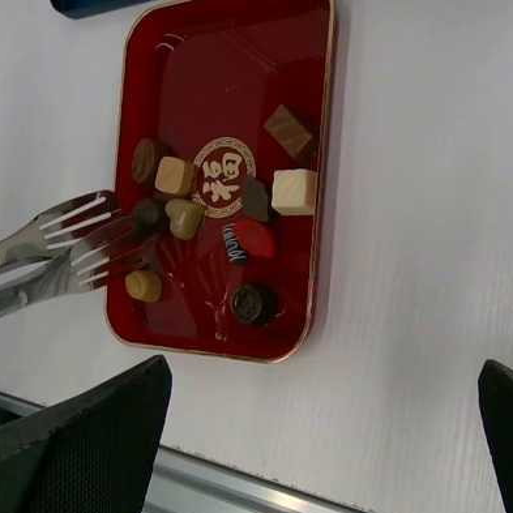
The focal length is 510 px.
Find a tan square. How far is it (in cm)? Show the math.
Position in the image: (174, 176)
Endpoints: (170, 196), (179, 158)
Apparent span = √((179 − 170)² + (196 − 158)²) = 39 px
Physical span ≈ 2.7 cm
Depth = focal length × physical span / apparent span = 510 × 2.7 / 39 = 35.3 cm
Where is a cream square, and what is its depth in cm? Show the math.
Position in the image: (294, 192)
Endpoints: (294, 170), (294, 216)
Apparent span = 216 − 170 = 46 px
Physical span ≈ 2.7 cm
Depth = focal length × physical span / apparent span = 510 × 2.7 / 46 = 29.9 cm
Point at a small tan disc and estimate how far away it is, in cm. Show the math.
Position in the image: (144, 285)
Endpoints: (125, 287), (162, 287)
Apparent span = 162 − 125 = 37 px
Physical span ≈ 2.5 cm
Depth = focal length × physical span / apparent span = 510 × 2.5 / 37 = 34.5 cm
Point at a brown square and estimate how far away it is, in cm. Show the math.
Position in the image: (287, 131)
Endpoints: (272, 114), (313, 156)
Apparent span = √((313 − 272)² + (156 − 114)²) = 59 px
Physical span ≈ 3.7 cm
Depth = focal length × physical span / apparent span = 510 × 3.7 / 59 = 32.0 cm
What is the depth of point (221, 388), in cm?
34.7
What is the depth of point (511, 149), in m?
0.273
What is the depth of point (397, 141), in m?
0.300
